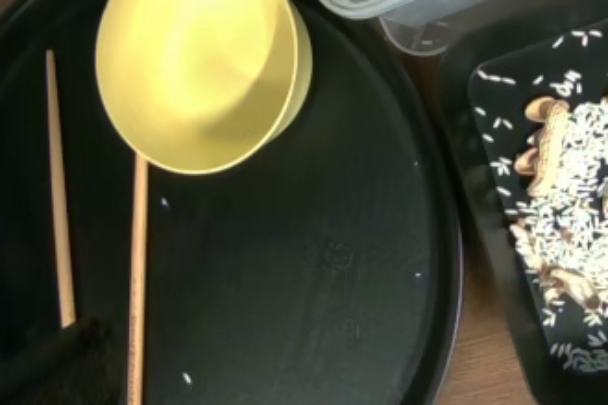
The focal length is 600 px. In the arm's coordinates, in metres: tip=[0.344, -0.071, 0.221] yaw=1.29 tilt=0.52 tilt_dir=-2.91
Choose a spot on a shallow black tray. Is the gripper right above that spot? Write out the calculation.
Shallow black tray: pixel (304, 298)
Going straight down, the gripper lands at: (503, 206)
Offset right in the image ≈ -0.112 m
Offset up in the image ≈ -0.057 m
Image right, in the arm's axes = (cos(yaw), sin(yaw)) = (cos(1.29), sin(1.29)) = (0.277, 0.961)
Image up, in the arm's axes = (-sin(yaw), cos(yaw)) = (-0.961, 0.277)
Move = offset right · image right + offset up · image up = -0.112 · (0.277, 0.961) + (-0.057) · (-0.961, 0.277) = (0.024, -0.123) m
Target = tip + move = (0.344, -0.071) + (0.024, -0.123) = (0.368, -0.194) m
Length of the move = √(0.024² + (-0.123)²) = 0.125 m
Lined up (within 0.02 m)? 0.125 ≥ 0.02, so no
